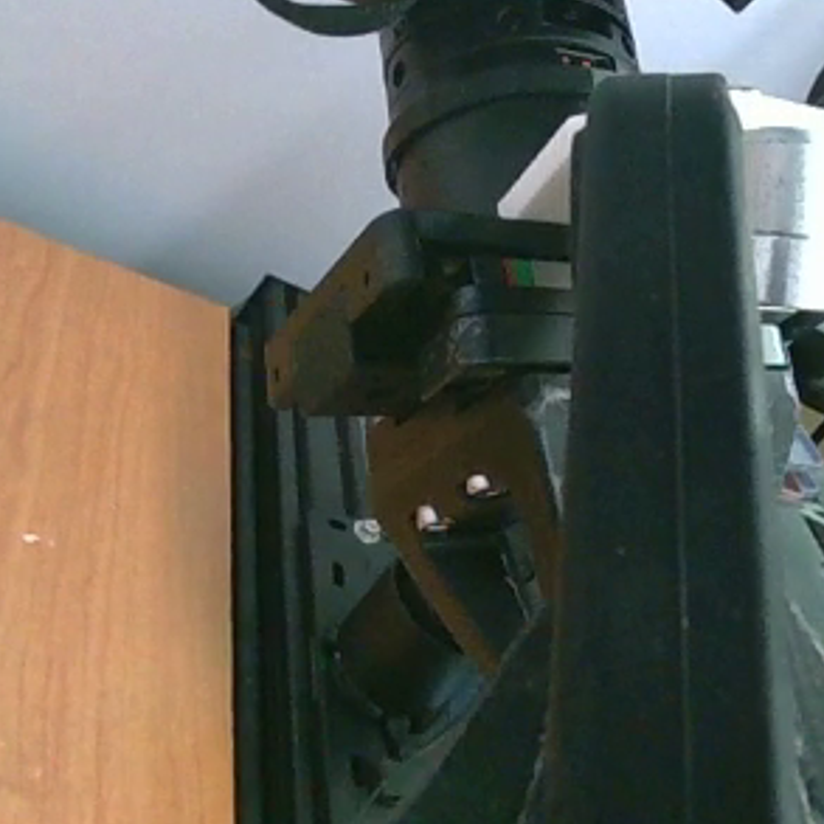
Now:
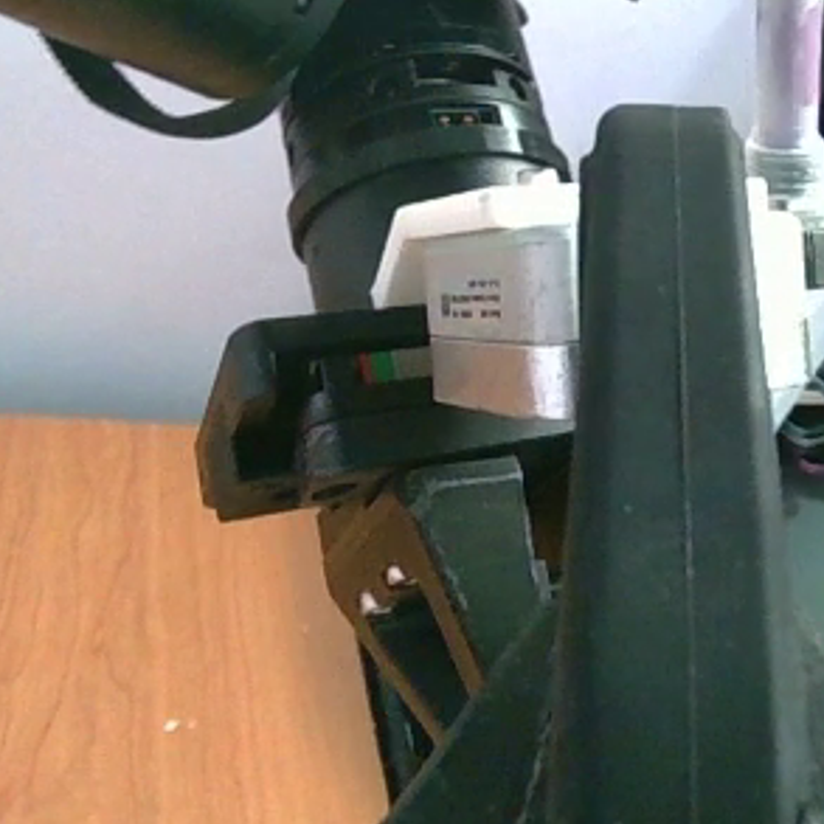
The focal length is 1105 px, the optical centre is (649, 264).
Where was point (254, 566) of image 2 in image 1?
[143, 412]
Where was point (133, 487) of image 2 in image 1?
[37, 301]
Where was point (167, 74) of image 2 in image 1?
moved
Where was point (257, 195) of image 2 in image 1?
[250, 55]
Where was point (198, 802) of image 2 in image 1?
[41, 619]
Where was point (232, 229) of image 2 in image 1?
[213, 80]
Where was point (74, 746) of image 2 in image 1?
out of view
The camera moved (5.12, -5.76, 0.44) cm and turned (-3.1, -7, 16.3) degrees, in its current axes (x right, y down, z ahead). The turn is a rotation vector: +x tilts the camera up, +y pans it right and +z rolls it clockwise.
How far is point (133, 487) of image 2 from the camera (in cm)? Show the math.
Same point in image 1: (37, 301)
Lens distortion: small
Without the rotation = (37, 301) rotated by (3.1, 7, -16.3) degrees = (228, 383)
Parallax in y = 383 − 487 = -104 px
Pixels from centre = 383 − 264 = 119 px
Depth = (focal length × move down − pixels from centre × move ahead) ÷ parallax = (1105 × (-5.76) − 119 × 0.44) ÷ (-104) = (-6364.8 − 52.36) ÷ (-104) = -6417.16 ÷ (-104) = 61.7 cm
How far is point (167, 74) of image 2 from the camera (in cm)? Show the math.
Same point in image 1: it moved, so can't triangulate
Depth ≈ 19.8 cm
